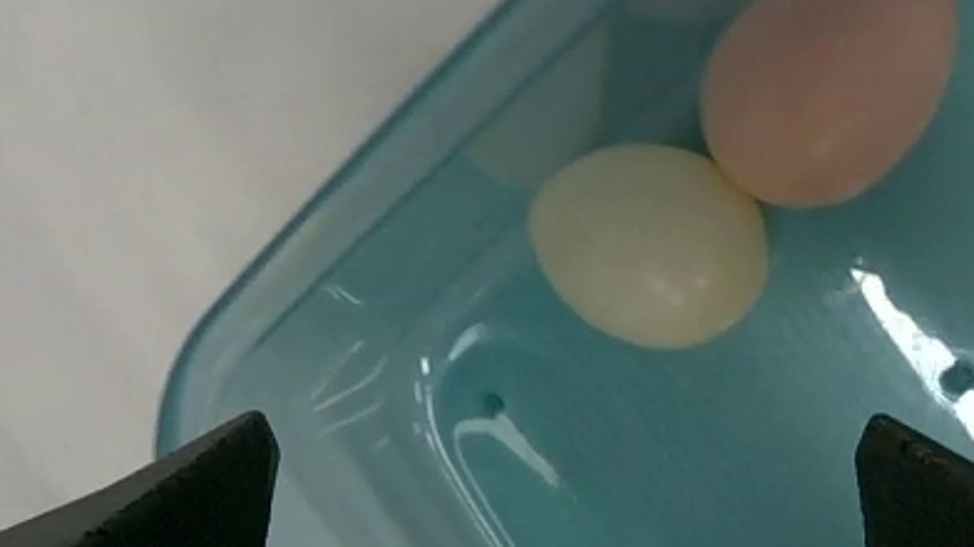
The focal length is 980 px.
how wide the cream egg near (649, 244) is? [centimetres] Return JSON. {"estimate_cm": 5.3}
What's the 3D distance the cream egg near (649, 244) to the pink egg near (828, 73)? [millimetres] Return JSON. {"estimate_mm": 53}
